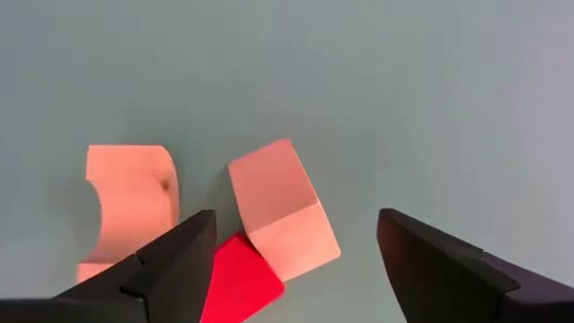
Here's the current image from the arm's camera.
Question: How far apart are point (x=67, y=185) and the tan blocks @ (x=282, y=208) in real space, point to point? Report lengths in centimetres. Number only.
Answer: 10.5

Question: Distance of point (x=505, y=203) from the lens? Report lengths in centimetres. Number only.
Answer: 15.4

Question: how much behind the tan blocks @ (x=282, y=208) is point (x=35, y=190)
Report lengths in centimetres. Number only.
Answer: 2.8

